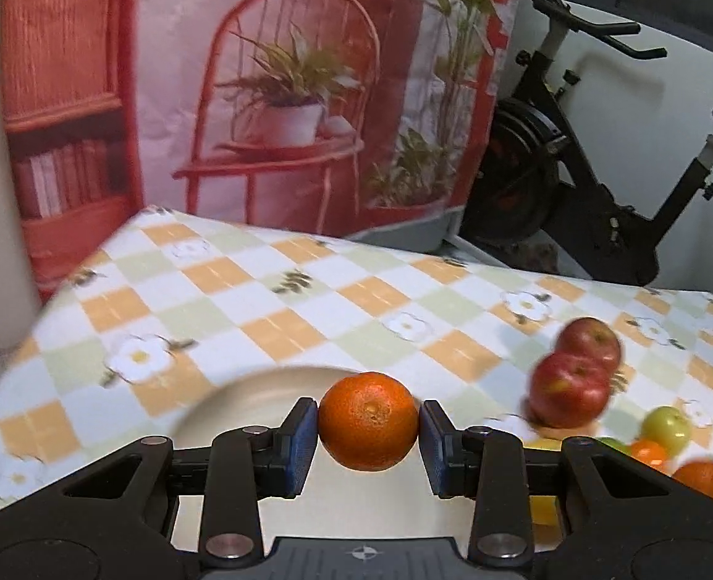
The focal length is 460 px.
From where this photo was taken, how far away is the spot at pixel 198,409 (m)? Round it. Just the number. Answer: 0.28
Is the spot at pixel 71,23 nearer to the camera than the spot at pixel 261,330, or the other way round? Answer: spot at pixel 261,330
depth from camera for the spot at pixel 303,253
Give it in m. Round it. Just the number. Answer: 0.51
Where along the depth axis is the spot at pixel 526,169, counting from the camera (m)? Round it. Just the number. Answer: 1.33
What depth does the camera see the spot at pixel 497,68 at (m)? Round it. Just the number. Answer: 1.19
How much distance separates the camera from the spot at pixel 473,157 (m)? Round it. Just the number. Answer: 1.33
